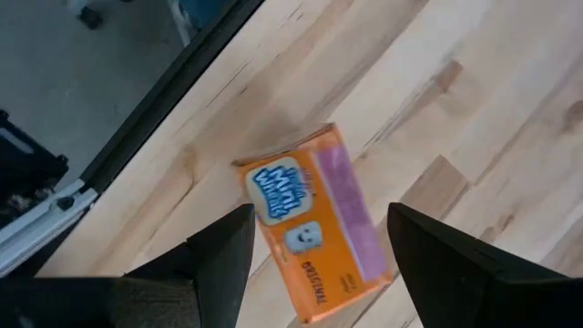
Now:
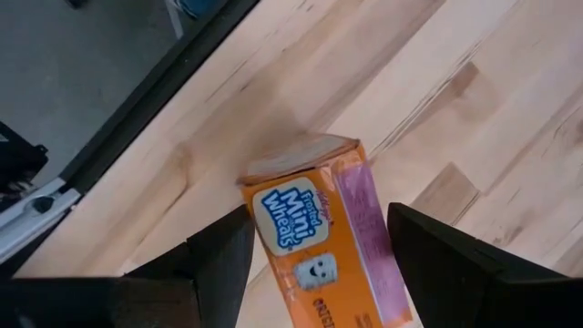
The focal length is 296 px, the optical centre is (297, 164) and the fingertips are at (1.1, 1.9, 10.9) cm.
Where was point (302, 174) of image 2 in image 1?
[287, 154]
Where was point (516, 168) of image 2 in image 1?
[505, 158]
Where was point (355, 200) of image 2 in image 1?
[334, 176]
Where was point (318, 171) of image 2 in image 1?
[300, 151]
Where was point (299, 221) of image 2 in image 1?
[286, 194]
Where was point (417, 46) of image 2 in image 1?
[402, 46]
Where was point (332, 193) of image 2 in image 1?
[313, 169]
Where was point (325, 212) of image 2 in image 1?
[308, 185]
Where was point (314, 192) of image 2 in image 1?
[298, 169]
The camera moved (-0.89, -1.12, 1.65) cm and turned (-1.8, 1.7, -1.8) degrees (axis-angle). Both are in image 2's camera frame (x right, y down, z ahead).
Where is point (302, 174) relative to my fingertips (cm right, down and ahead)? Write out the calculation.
Same point in image 1: (287, 154)
Lens distortion: small
With the camera's turn undone = (287, 154) rotated by (1.8, -1.7, 1.8) degrees = (279, 144)
Parallax in y = 144 - 174 = -30 px
Pixels from centre = 144 - 164 = -20 px
Depth = (focal length * move down - pixels from centre * move ahead) / parallax = (296 * (-1.12) - (-20) * 1.65) / (-30) = (-331.52 - (-33)) / (-30) = -298.52 / (-30) = 10.0 cm
Right of the camera = (x - centre x) * depth / focal length = (302 - 297) * 10.0 / 296 = 0.2 cm
Down from the camera = (y - centre y) * depth / focal length = (174 - 164) * 10.0 / 296 = 0.3 cm
Offset = (right, down, depth) - fingertips = (0.2, 0.3, 10.0) - (1.1, 1.9, 10.9) = (-0.9, -1.6, -0.9) cm
Between the fingers? maybe
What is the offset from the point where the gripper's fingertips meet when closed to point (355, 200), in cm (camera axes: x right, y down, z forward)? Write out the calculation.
Same point in image 1: (334, 176)
Lens distortion: small
With the camera's turn undone = (334, 176) rotated by (1.8, -1.7, 1.8) degrees = (325, 168)
Parallax in y = 168 - 200 = -32 px
Pixels from centre = 168 - 164 = 4 px
Depth = (focal length * move down - pixels from centre * move ahead) / parallax = (296 * (-1.12) - 4 * 1.65) / (-32) = (-331.52 - 6.6) / (-32) = -338.12 / (-32) = 10.6 cm
Right of the camera = (x - centre x) * depth / focal length = (355 - 297) * 10.6 / 296 = 2.1 cm
Down from the camera = (y - centre y) * depth / focal length = (200 - 164) * 10.6 / 296 = 1.3 cm
Offset = (right, down, depth) - fingertips = (2.1, 1.3, 10.6) - (1.1, 1.9, 10.9) = (1.0, -0.6, -0.3) cm
Between the fingers? yes
